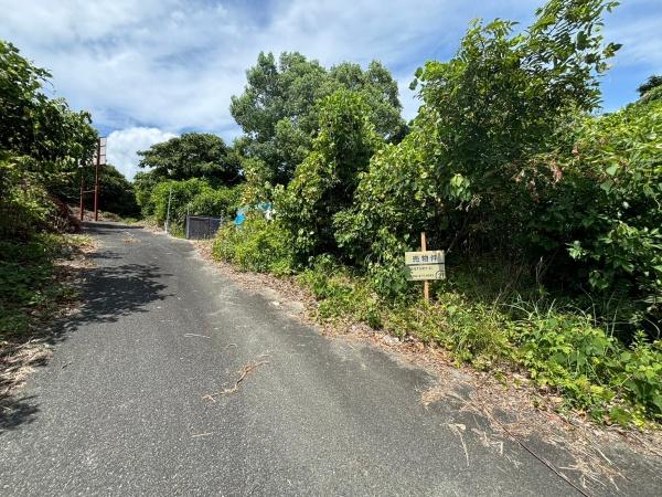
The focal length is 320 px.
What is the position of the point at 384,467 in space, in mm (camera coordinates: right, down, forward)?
(357, 1461, 2117)

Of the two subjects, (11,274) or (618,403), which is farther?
(11,274)

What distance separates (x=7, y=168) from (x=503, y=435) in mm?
8216

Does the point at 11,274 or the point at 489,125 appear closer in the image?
the point at 489,125

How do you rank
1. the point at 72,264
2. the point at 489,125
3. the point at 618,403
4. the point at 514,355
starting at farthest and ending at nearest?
the point at 72,264
the point at 489,125
the point at 514,355
the point at 618,403

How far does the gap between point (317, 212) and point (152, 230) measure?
1387 centimetres

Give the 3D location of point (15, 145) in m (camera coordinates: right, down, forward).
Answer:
(-4.88, -1.60, 4.92)

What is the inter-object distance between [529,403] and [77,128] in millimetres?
7453

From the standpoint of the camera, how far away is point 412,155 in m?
4.78

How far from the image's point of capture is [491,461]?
2230mm

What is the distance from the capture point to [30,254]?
232 inches

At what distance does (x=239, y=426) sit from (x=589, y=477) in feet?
8.05

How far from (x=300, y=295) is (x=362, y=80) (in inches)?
692

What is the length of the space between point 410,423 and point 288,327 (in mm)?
2292

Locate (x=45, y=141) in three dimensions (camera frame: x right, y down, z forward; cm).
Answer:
(-442, -165, 492)

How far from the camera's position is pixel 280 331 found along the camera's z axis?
431 cm

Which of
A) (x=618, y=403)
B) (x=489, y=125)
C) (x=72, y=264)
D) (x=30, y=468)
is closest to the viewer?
(x=30, y=468)

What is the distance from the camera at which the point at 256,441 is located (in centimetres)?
228

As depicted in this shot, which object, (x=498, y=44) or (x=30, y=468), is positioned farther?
(x=498, y=44)

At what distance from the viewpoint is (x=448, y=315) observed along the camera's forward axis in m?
4.14

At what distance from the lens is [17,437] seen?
2164 mm

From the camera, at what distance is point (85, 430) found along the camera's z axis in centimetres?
226

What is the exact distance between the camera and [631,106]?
4.86 metres
